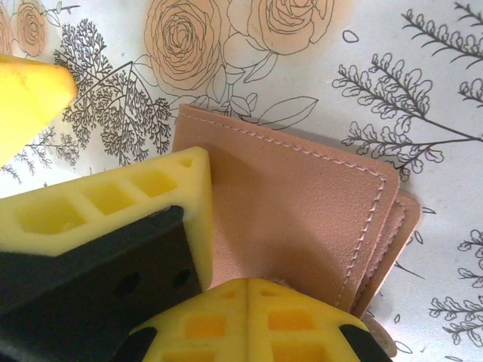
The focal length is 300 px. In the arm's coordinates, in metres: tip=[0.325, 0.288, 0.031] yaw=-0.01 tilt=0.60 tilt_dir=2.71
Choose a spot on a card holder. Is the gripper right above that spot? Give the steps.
Card holder: pixel (303, 204)
Going straight down, the gripper lands at: (263, 278)
Gap right in the picture ≈ 0.014 m
Gap up in the picture ≈ 0.028 m
Picture right, in the arm's axes = (cos(yaw), sin(yaw)) = (cos(-0.01), sin(-0.01)) = (1.000, -0.010)
Picture up, in the arm's axes = (-sin(yaw), cos(yaw)) = (0.010, 1.000)
Move = gap right * picture right + gap up * picture up = 0.014 * (1.000, -0.010) + 0.028 * (0.010, 1.000) = (0.014, 0.028) m
Target = tip + move = (0.325, 0.288) + (0.014, 0.028) = (0.339, 0.316) m
Length of the move = sqrt(0.014^2 + 0.028^2) = 0.031 m
Lined up (within 0.02 m)? 0.031 >= 0.02, so no
